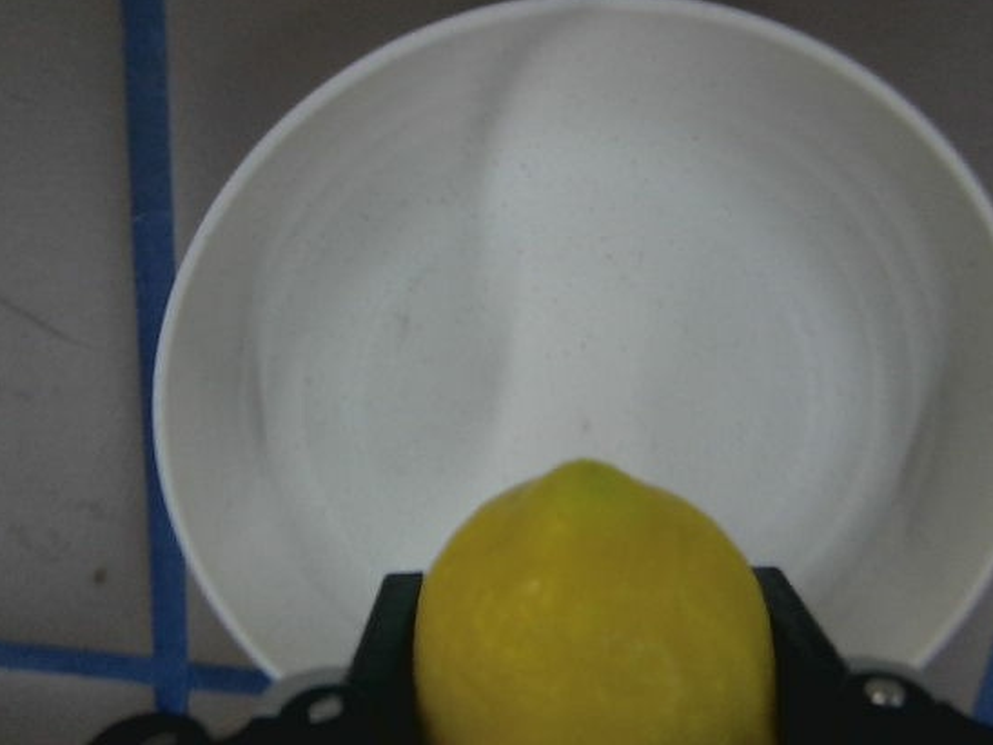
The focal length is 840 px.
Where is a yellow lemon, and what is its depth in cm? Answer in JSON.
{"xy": [592, 613], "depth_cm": 12.6}
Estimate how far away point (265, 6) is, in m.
0.188
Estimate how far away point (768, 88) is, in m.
0.176
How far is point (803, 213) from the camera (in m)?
0.193
